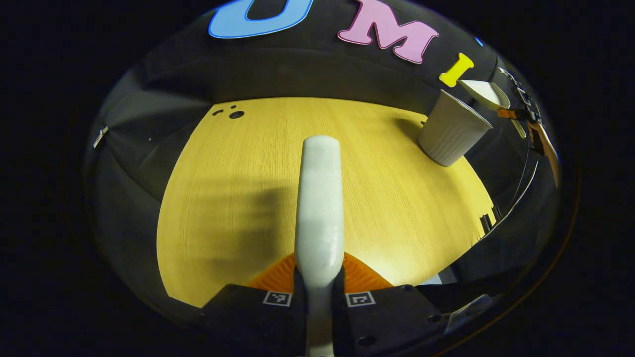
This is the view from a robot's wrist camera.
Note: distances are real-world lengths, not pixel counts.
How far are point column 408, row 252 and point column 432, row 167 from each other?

Approx. 31.7 cm.

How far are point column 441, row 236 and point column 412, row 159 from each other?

Approx. 25.9 cm.

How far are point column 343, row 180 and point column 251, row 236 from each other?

Approx. 22.1 cm.

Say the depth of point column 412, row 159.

Approx. 40.3 cm.

